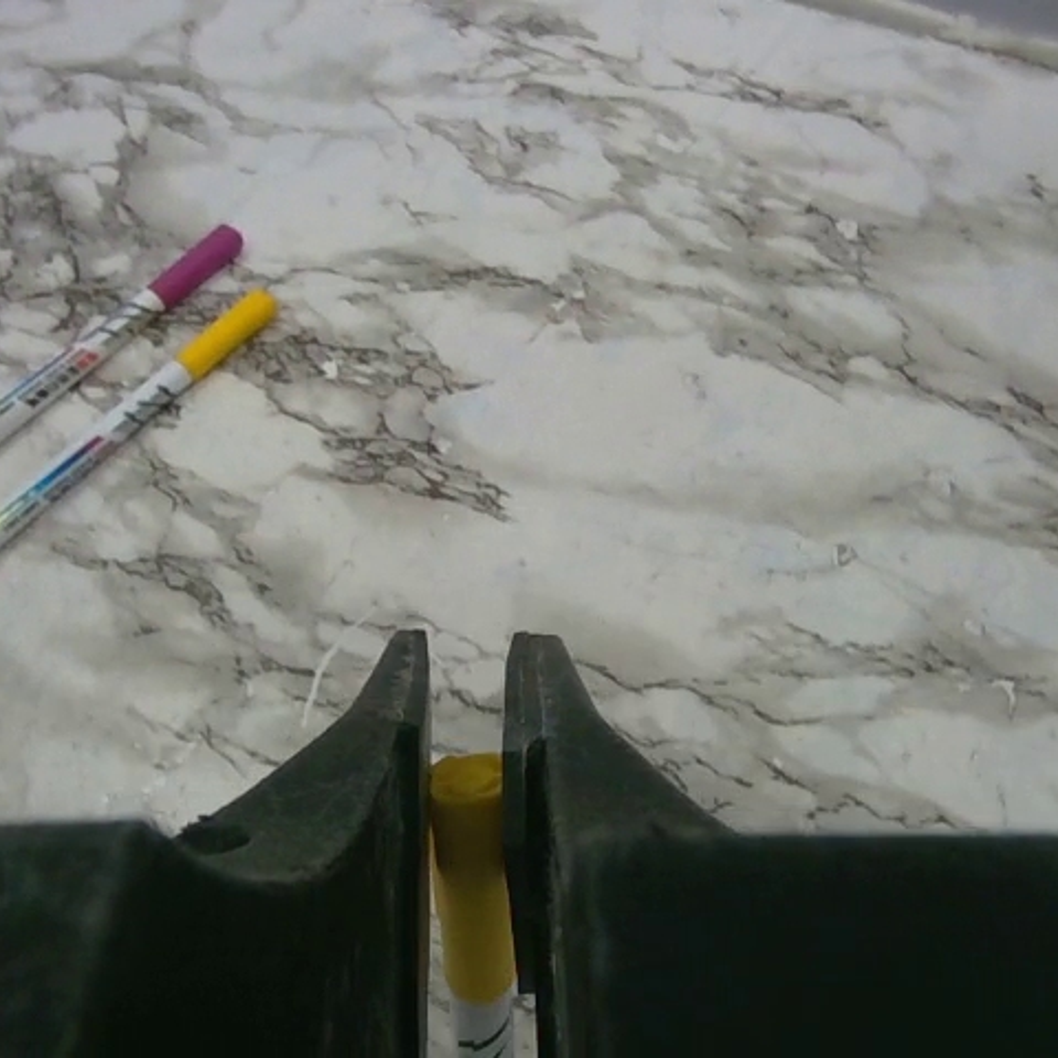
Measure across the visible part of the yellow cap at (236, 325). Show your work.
Physical size ≈ 3.9 cm
Opposite edges: (188, 366), (271, 297)
Apparent size = √((271 - 188)² + (366 - 297)²) = 108 px
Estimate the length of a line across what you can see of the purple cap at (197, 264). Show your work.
Physical size ≈ 4.0 cm
Opposite edges: (159, 297), (237, 232)
Apparent size = √((237 - 159)² + (297 - 232)²) = 102 px
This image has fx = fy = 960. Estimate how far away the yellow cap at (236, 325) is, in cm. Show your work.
Depth = focal length · physical size / apparent size = 960 · 3.9 / 108 = 34.7 cm
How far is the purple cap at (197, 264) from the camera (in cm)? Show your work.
Depth = focal length · physical size / apparent size = 960 · 4.0 / 102 = 37.6 cm
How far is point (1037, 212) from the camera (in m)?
0.369
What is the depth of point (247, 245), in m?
0.378
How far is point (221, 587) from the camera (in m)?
0.291
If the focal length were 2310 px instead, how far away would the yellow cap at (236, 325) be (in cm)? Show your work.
Depth = focal length · physical size / apparent size = 2310 · 3.9 / 108 = 83.4 cm
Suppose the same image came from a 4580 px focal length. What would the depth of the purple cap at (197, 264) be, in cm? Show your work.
Depth = focal length · physical size / apparent size = 4580 · 4.0 / 102 = 179.6 cm
